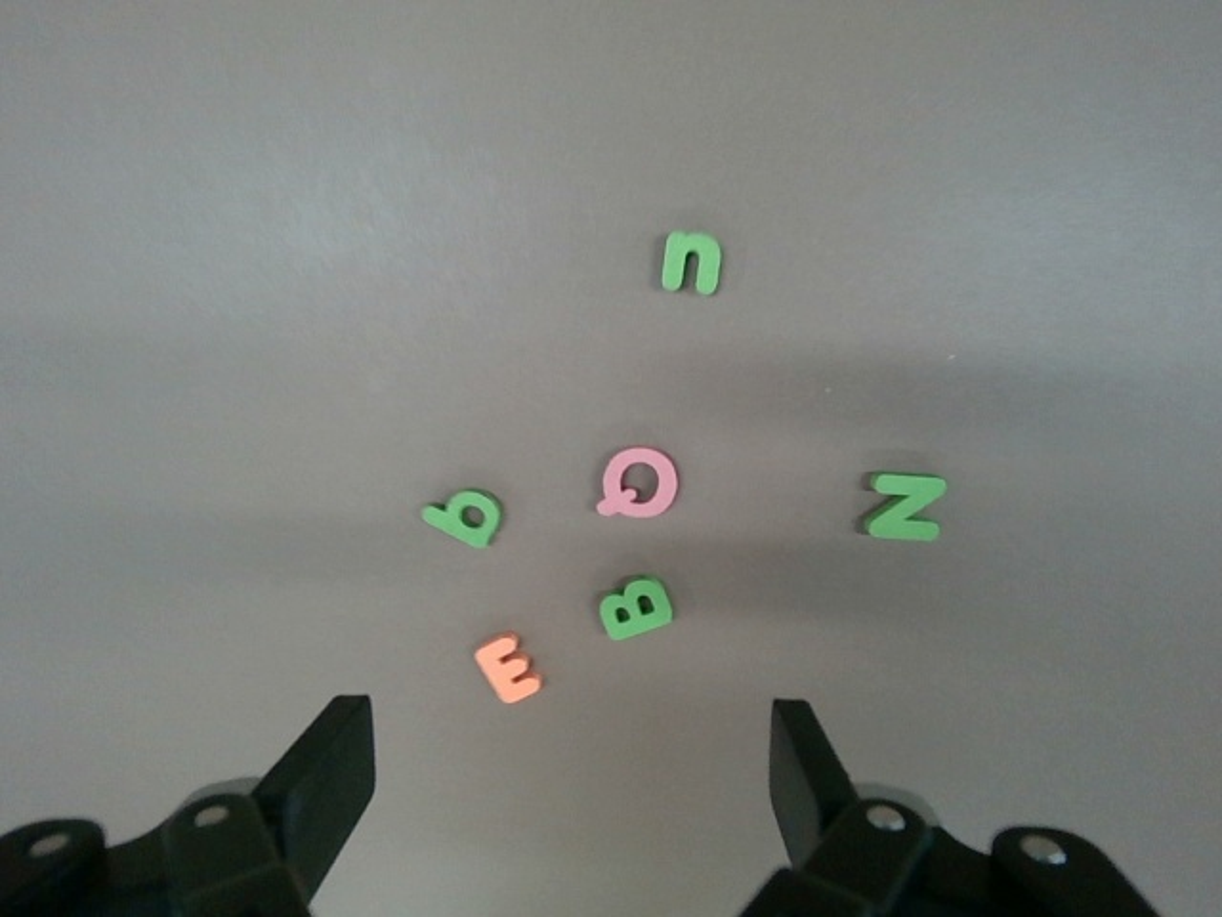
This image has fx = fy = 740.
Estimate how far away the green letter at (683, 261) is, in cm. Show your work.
Real span ≈ 2.3 cm
Edge pixels: (663, 260), (718, 265)
Apparent span = √((718 - 663)² + (265 - 260)²) = 55 px
Distance from the camera = focal length · real span / apparent span = 740 · 2.3 / 55 = 30.9 cm
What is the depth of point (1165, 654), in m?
0.352
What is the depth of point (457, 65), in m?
0.302
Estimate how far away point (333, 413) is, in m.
0.335
